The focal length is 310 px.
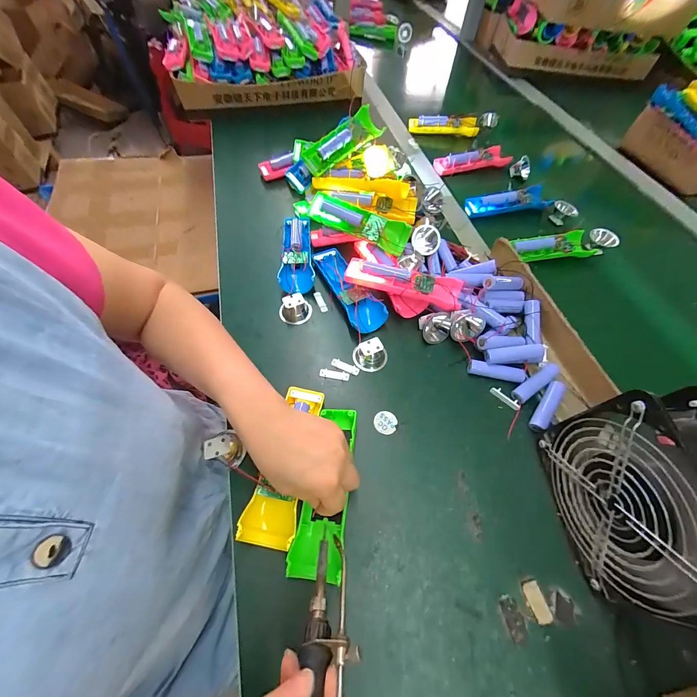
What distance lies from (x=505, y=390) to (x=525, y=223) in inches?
15.12

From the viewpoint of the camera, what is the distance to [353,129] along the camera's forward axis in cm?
52.2

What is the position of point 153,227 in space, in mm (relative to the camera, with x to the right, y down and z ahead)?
(-523, -325, 825)

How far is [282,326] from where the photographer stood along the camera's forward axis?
43.2 centimetres

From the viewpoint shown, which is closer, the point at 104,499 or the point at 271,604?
the point at 104,499

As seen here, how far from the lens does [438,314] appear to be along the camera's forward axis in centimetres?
40.9

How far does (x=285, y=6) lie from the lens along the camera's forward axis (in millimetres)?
727

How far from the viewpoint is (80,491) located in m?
0.17

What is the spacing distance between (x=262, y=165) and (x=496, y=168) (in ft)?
1.58

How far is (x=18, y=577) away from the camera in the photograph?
147 mm

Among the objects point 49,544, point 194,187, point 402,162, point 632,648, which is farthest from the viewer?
point 194,187

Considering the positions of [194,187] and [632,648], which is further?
[194,187]

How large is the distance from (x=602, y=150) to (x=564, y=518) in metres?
0.76

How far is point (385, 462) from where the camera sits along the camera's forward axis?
0.33 m

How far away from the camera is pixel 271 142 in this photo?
0.70 metres

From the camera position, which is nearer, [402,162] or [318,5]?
[402,162]

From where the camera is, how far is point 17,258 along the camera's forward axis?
0.575ft

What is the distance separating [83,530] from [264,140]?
78.8 cm

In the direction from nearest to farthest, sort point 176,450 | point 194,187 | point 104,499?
point 104,499 < point 176,450 < point 194,187

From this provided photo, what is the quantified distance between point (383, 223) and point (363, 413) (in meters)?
0.28

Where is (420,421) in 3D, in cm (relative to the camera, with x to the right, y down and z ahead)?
(8.4, 8.6, 36.3)

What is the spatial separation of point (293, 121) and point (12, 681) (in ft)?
2.92

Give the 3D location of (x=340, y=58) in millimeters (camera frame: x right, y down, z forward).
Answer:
(-21, -758, 804)
